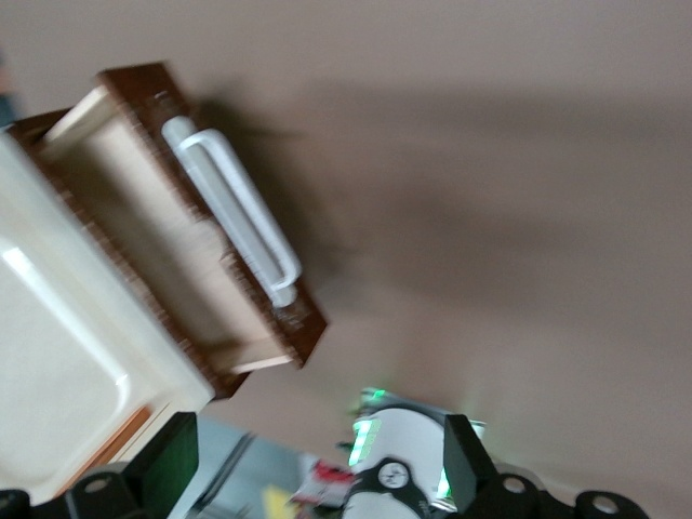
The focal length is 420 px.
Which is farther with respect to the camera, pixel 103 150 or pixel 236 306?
pixel 236 306

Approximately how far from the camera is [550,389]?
23.11 inches

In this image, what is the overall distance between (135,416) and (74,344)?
92 millimetres

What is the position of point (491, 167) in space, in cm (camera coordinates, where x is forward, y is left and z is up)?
(45.2, -15.4, 10.7)

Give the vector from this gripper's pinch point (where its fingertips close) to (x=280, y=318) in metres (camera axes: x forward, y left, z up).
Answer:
(0.292, 0.062, -0.005)

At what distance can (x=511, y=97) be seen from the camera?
0.41m

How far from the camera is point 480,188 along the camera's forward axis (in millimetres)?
470

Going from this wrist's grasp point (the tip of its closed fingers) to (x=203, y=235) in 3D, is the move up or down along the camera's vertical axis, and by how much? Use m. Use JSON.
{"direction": "up", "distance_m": 0.086}

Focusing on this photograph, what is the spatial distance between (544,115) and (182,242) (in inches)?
15.85

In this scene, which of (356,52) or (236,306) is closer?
(356,52)

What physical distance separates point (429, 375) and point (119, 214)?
48.7 centimetres

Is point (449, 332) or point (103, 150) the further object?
point (449, 332)

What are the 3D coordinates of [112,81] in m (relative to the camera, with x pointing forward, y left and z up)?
(0.344, 0.195, 0.152)

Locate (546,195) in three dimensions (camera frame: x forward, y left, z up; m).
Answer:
(0.448, -0.212, 0.076)

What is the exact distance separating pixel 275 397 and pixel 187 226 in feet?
1.65

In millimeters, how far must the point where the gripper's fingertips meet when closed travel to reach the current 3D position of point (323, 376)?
614

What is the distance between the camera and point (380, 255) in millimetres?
570

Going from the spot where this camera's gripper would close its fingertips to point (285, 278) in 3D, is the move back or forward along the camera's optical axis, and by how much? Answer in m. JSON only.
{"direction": "forward", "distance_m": 0.271}

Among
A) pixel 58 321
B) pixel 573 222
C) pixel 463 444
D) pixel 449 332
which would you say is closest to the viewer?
pixel 463 444

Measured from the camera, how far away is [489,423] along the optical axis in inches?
26.34

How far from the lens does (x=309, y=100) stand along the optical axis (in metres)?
0.48

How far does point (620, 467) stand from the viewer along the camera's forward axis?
622mm

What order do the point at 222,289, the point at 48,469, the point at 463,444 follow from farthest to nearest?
1. the point at 222,289
2. the point at 48,469
3. the point at 463,444

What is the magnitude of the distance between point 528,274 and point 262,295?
0.32m

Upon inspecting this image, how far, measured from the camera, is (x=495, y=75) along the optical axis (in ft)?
1.32

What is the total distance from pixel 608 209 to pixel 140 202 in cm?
49.9

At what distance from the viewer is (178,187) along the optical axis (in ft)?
1.23
